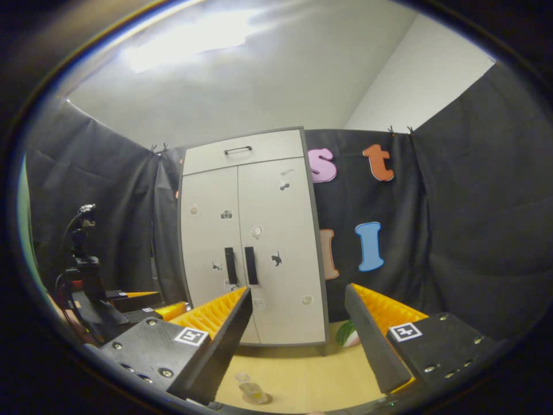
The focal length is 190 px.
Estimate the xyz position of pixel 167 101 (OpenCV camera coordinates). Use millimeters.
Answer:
(-1359, -1434, 1592)

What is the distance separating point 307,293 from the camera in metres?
0.57

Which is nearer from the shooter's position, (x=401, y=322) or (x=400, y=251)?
(x=401, y=322)

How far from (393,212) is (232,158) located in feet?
3.01

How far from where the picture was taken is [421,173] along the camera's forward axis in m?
0.93

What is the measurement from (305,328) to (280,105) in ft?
8.00

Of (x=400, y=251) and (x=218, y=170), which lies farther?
(x=400, y=251)

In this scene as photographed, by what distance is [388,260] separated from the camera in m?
0.87

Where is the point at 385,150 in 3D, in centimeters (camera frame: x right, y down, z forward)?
(70.0, -43.5, 100.7)

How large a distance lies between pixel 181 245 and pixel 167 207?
0.49 m

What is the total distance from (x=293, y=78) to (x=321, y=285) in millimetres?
2133

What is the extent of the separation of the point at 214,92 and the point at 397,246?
238.3cm

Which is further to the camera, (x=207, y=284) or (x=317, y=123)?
(x=317, y=123)

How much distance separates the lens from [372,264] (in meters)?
0.88

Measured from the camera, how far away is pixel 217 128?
7.614ft

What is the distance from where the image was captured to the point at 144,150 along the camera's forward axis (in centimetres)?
94.7

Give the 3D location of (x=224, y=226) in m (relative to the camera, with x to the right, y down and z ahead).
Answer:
(-0.188, 0.076, 0.651)

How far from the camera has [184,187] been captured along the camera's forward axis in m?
0.70

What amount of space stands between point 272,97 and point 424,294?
8.516 feet

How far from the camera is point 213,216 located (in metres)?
0.66

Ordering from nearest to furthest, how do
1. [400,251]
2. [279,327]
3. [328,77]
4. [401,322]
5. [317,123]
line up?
[401,322], [279,327], [400,251], [328,77], [317,123]

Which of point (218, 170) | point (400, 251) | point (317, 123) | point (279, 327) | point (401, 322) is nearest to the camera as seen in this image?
point (401, 322)

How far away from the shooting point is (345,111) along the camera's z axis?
207.7cm
